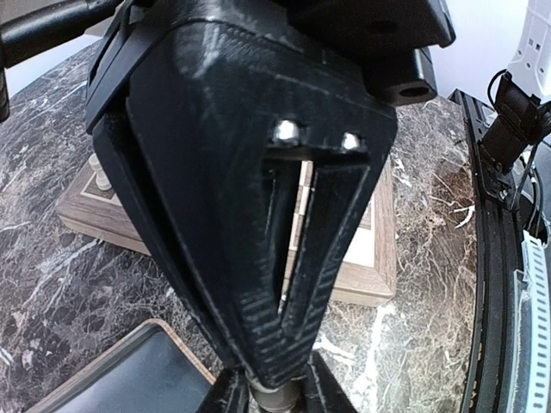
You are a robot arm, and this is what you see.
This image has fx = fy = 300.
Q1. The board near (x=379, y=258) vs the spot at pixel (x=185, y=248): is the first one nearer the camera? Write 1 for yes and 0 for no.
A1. 0

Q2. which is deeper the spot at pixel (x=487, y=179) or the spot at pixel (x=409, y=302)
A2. The spot at pixel (x=487, y=179).

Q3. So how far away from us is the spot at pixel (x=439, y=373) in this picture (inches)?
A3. 7.3 inches.

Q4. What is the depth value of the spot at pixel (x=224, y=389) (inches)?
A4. 2.7 inches.

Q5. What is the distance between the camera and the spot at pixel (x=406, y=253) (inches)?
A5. 9.9 inches.

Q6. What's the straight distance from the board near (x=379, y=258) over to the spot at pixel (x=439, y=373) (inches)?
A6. 4.5 inches.

